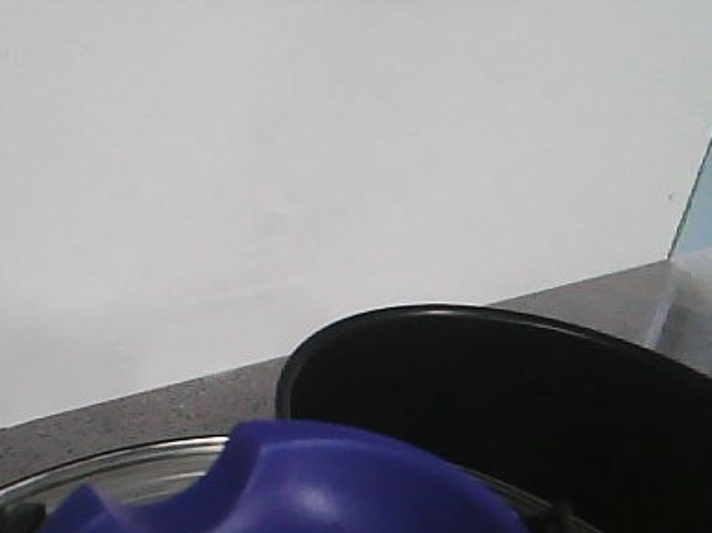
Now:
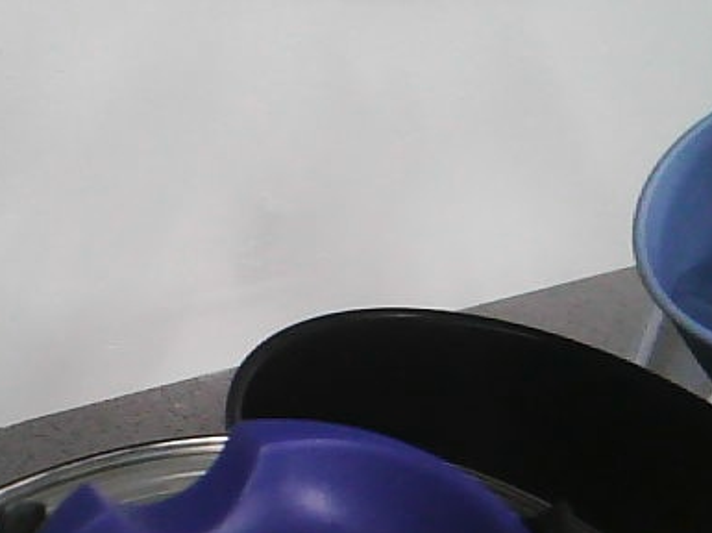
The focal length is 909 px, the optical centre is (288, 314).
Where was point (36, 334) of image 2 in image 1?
[41, 334]
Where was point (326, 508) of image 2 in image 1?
moved
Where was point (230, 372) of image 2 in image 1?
[236, 372]
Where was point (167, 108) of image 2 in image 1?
[172, 109]
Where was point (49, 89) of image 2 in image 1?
[55, 90]
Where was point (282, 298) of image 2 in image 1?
[286, 299]
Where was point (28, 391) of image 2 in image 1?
[33, 391]
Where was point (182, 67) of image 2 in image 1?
[187, 68]
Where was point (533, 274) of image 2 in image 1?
[536, 276]
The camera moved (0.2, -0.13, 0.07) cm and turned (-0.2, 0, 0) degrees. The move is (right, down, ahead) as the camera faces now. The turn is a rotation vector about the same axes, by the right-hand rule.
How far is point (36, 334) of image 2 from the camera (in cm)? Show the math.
Same point in image 1: (41, 334)
Lens distortion: small
With the camera's turn undone = (41, 334) rotated by (0.2, 0, 0) degrees = (41, 331)
Parallax in x = 41 - 36 = 5 px, too small to triangulate
Depth ≈ 44.8 cm
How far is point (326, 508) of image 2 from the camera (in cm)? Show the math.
Same point in image 1: it moved, so can't triangulate
Depth ≈ 9.3 cm
